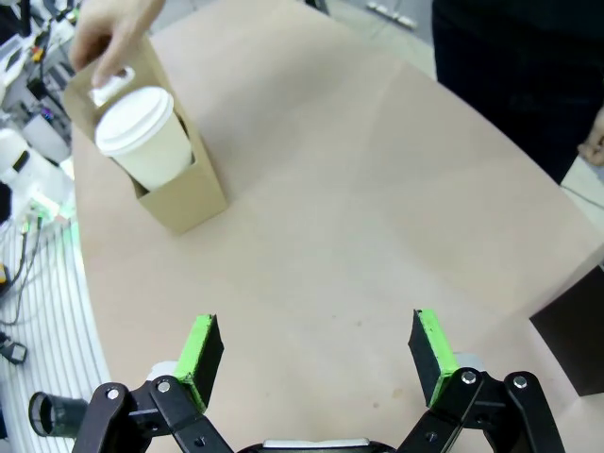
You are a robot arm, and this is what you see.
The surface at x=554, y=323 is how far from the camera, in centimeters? 25.1 centimeters
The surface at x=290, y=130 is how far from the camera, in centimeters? 48.0 centimeters
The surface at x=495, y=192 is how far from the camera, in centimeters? 36.7 centimeters
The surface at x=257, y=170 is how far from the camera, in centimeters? 45.8 centimeters
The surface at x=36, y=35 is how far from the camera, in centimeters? 180.0 centimeters
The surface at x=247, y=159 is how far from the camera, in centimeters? 47.0 centimeters
